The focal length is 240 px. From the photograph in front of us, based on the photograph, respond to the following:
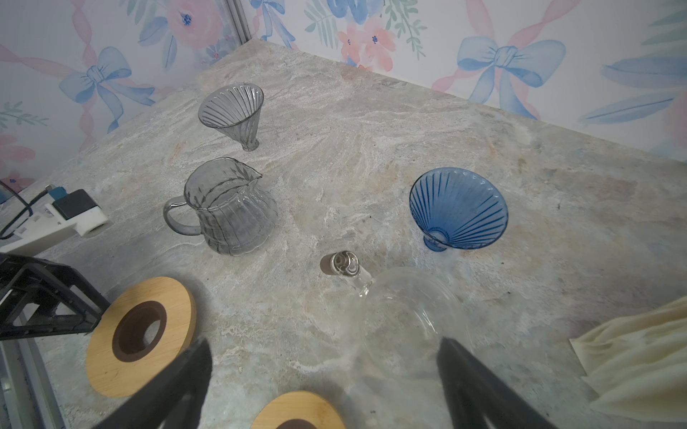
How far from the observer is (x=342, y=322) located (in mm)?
280

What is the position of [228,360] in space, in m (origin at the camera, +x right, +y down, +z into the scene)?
(-0.109, 0.157, 0.274)

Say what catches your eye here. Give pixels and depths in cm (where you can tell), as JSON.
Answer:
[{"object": "cream coffee filters", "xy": [639, 367]}, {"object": "smoke-grey ribbed pitcher", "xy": [234, 215], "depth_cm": 29.0}, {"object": "blue fluted cone dripper", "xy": [459, 213], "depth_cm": 28.4}, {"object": "clear round server", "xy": [405, 308]}, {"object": "beige-grey veined tabletop", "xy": [335, 148], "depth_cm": 43.0}, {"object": "grey fluted cone dripper", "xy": [230, 107], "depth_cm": 42.9}]

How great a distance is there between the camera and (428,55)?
1.498 ft

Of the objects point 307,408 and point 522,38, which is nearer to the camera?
point 307,408

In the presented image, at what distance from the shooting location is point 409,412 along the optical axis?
23.1cm

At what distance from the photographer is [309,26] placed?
581 millimetres

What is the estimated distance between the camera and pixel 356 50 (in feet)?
1.784

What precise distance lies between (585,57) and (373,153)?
1.012 feet

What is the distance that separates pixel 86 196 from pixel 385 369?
0.389m

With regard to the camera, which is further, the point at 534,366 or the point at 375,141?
the point at 375,141

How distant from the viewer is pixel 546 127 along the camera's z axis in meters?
0.396

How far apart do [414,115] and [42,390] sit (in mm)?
644

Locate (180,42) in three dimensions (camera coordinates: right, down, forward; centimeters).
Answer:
(-38.3, -42.7, 64.0)

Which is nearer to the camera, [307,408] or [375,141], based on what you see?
[307,408]

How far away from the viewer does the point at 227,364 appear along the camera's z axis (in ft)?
0.892

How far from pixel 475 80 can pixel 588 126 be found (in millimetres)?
180

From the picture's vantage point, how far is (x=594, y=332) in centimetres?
22.0
